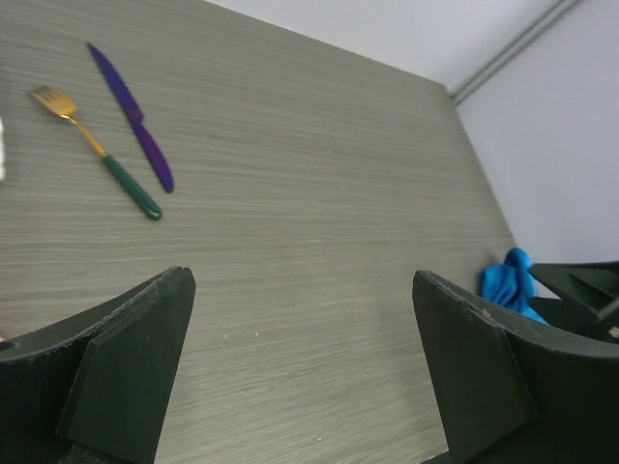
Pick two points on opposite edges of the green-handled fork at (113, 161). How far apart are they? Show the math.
Actual span ~ 18.4 cm
Opposite edges: (41, 86), (162, 213)
Apparent span = sqrt((162 - 41)**2 + (213 - 86)**2) = 175 px
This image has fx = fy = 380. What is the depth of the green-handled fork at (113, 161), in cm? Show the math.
Distance from the camera = focal length * actual span / apparent span = 380 * 18.4 / 175 = 40.0 cm
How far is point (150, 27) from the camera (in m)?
0.51
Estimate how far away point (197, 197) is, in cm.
43.8
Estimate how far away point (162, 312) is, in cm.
12.0
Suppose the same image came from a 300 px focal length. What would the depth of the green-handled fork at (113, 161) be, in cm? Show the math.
Distance from the camera = focal length * actual span / apparent span = 300 * 18.4 / 175 = 31.5 cm
